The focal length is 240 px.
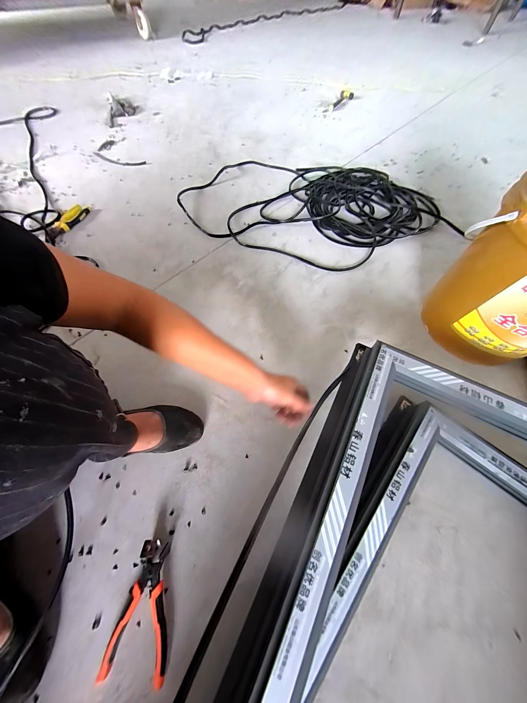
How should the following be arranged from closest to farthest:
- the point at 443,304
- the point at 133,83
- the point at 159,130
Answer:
1. the point at 443,304
2. the point at 159,130
3. the point at 133,83

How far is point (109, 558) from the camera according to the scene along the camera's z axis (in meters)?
0.413

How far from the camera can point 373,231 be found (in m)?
0.804

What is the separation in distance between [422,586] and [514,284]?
21.92 inches

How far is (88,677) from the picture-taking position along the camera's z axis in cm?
34.8

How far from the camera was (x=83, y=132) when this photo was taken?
1.181m

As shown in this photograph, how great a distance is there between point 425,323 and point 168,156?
4.079 feet

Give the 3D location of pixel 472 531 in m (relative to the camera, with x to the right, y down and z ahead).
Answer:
(0.387, 0.333, 0.442)

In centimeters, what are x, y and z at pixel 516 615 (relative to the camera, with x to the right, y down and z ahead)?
(41.4, 43.1, 39.0)

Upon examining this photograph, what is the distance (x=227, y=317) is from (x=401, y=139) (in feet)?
4.241

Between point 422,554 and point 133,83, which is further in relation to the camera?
point 133,83

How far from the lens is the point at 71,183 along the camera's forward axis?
0.940 meters

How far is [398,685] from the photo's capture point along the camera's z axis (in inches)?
13.90

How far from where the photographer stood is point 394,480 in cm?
41.0

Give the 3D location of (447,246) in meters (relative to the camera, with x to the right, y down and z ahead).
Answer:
(0.614, -0.349, 0.797)

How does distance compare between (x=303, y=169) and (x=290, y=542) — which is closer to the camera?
(x=290, y=542)

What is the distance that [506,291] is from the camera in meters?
0.449

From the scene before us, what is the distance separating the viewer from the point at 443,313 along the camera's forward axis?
0.615m

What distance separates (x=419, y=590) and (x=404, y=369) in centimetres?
37.6

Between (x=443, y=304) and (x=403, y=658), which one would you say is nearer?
(x=403, y=658)

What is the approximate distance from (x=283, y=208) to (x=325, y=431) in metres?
0.815

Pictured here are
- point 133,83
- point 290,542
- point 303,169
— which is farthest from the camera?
point 133,83

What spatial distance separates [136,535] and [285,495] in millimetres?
277
